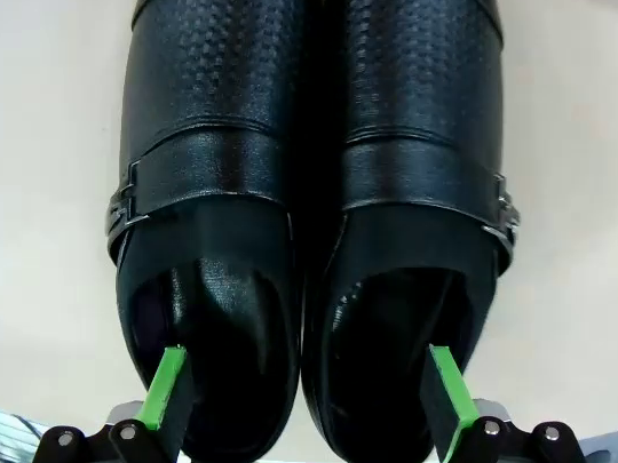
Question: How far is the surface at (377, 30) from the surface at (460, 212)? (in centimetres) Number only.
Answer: 6.8

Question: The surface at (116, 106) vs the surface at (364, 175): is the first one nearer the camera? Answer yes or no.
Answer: No

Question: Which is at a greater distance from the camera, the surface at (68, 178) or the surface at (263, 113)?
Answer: surface at (68, 178)

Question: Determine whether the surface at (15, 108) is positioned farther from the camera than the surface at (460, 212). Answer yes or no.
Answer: Yes

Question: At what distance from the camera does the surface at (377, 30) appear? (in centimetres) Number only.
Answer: 12.9

